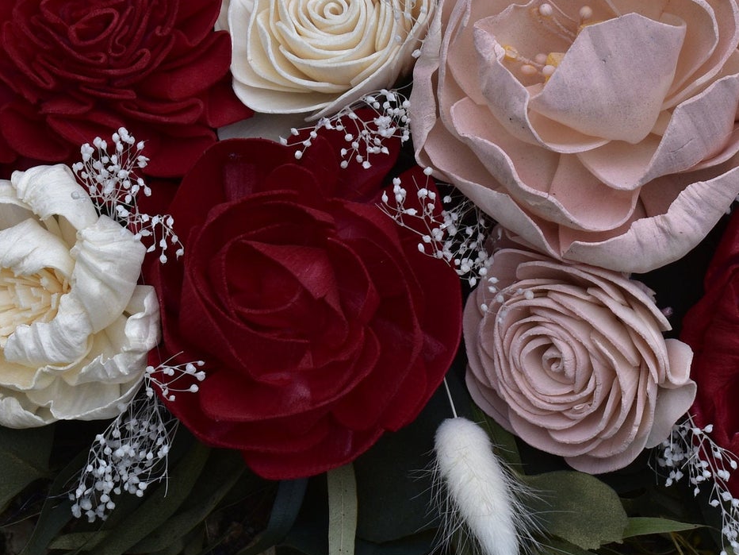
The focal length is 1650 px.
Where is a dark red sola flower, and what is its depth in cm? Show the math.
Location: (300, 307)
Opposite edges: (236, 140), (355, 456)
Span in pixels = sqrt((355 - 236)**2 + (456 - 140)**2) = 338 px
Real span ~ 7.6 cm
Depth = focal length * real span / span in pixels = 1650 * 7.6 / 338 = 37.1 cm
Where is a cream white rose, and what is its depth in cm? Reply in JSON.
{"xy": [36, 302], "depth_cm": 38.1}
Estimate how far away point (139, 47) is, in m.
0.385
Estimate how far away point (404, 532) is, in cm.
39.2
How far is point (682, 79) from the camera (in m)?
0.365
